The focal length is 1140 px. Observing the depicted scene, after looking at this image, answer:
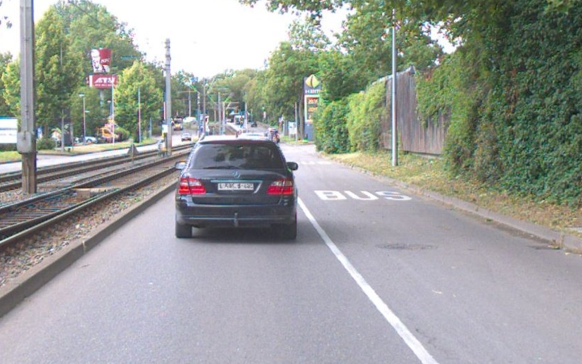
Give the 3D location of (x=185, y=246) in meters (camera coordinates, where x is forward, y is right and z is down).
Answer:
(15.85, -1.48, 0.85)

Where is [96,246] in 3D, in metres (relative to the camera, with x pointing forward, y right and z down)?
(15.02, -2.59, 0.80)

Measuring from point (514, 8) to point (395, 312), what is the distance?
16.0 m

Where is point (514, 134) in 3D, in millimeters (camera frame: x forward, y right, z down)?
(23674, 4629, -949)

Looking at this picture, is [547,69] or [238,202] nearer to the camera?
[238,202]

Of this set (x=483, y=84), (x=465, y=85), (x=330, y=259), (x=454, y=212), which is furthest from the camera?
(x=465, y=85)

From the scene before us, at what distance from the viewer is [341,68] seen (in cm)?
7045

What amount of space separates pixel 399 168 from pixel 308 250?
2557 centimetres

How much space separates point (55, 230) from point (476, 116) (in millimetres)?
14434

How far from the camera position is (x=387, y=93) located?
172 ft

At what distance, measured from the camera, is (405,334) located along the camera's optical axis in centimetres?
891

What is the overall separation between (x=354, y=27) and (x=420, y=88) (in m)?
28.4

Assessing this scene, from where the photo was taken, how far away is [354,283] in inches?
476

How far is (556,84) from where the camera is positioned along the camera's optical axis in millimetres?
20161

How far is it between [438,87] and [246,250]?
23.1 meters

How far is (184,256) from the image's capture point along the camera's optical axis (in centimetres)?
1436

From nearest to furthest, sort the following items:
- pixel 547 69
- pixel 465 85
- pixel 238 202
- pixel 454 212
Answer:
pixel 238 202 < pixel 547 69 < pixel 454 212 < pixel 465 85

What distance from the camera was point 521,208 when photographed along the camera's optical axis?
20.6 m

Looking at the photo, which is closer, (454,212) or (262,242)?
(262,242)

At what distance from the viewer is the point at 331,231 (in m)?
18.1

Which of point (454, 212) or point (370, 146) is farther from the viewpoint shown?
point (370, 146)

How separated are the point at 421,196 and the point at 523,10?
701cm

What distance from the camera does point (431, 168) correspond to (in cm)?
3746
